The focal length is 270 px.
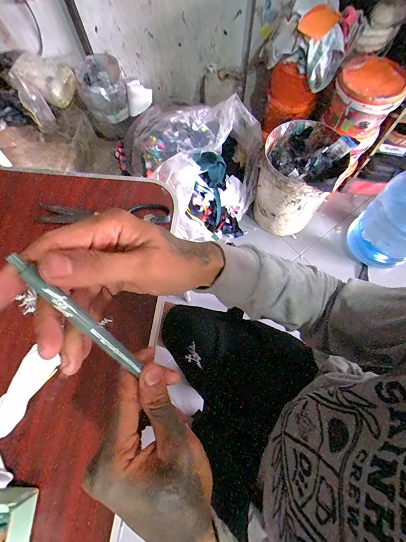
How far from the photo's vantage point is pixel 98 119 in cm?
126.4

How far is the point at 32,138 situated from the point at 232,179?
915 millimetres

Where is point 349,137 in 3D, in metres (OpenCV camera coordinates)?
(0.487, -0.443, 0.885)

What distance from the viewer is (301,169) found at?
3.143ft

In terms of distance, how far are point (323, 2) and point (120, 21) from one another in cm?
78.3

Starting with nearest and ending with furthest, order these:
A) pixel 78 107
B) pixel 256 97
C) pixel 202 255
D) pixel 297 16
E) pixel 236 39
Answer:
1. pixel 202 255
2. pixel 297 16
3. pixel 236 39
4. pixel 256 97
5. pixel 78 107

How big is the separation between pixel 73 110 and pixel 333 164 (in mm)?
1176

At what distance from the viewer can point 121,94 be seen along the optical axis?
3.914 ft

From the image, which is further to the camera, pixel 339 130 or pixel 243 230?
pixel 243 230

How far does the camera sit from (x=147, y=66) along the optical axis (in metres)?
1.17

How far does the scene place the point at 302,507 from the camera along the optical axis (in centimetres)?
33.2

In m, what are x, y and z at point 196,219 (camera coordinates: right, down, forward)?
(-0.025, -0.210, 1.084)

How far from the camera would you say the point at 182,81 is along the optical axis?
1186 millimetres

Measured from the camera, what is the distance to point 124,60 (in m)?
1.17

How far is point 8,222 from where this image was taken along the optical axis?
48.7 centimetres

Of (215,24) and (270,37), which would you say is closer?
(270,37)

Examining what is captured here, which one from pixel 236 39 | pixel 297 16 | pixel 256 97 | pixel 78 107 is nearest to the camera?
pixel 297 16

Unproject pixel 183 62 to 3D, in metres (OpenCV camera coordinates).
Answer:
(-0.083, -0.882, 1.126)

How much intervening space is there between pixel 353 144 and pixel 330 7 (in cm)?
36.9

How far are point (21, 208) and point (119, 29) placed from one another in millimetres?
1052

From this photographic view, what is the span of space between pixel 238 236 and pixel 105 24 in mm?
1020

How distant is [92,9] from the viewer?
3.449 ft

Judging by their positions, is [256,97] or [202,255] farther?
[256,97]
